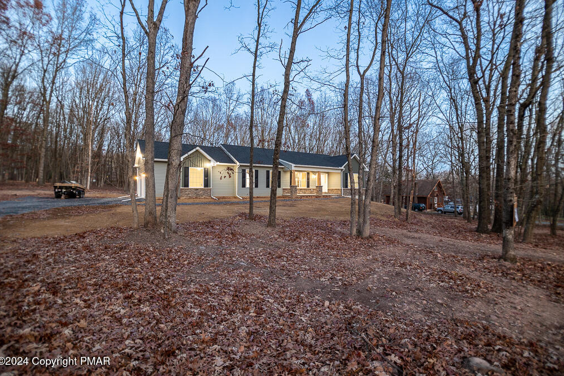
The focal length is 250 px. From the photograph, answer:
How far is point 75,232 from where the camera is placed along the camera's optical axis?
305 inches

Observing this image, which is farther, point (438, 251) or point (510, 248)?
point (438, 251)

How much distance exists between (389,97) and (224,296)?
630 inches

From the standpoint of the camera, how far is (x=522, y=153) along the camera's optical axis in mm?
12001

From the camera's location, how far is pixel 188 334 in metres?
3.11

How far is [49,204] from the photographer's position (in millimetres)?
14549

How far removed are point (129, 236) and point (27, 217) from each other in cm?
597

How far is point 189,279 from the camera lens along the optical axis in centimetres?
473

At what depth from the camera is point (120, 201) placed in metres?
18.0

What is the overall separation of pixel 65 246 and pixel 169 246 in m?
2.33

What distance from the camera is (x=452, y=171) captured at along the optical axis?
2631 centimetres

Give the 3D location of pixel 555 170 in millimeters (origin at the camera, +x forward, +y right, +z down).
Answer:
(13418, 14684, -961)

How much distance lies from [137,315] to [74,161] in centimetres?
4691

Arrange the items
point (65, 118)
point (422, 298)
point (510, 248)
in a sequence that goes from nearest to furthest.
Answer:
point (422, 298), point (510, 248), point (65, 118)

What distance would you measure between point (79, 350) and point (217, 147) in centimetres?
2291

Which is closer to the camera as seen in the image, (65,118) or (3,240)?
(3,240)

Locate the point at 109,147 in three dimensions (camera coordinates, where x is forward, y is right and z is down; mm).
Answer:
(42144, -29464, -6864)

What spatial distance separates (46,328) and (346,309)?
3869 millimetres

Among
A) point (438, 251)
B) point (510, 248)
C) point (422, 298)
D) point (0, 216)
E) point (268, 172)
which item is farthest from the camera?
point (268, 172)

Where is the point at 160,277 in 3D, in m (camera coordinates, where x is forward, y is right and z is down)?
(4.64, -2.27, 1.67)

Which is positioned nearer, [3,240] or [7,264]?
[7,264]

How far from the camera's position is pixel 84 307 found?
3344 mm

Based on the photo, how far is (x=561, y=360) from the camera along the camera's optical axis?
2.77m
